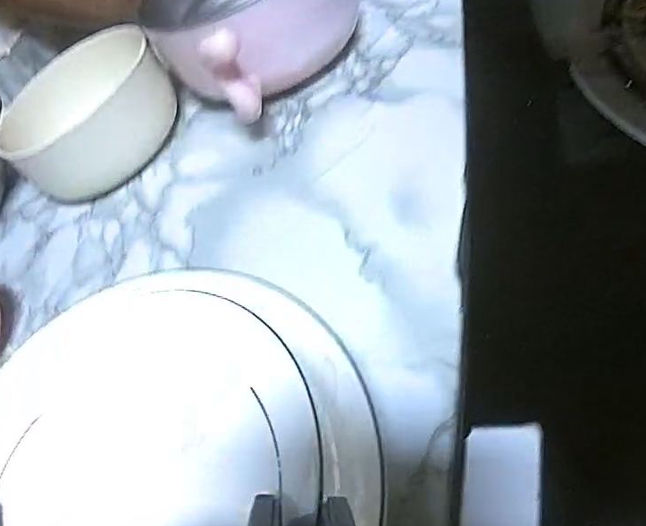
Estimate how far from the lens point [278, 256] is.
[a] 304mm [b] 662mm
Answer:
a
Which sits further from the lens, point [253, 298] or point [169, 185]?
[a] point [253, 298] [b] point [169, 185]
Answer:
b
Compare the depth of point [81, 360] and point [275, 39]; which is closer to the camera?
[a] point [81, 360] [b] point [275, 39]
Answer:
a
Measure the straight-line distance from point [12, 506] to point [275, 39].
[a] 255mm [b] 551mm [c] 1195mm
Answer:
a
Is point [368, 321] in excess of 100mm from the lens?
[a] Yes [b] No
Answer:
a
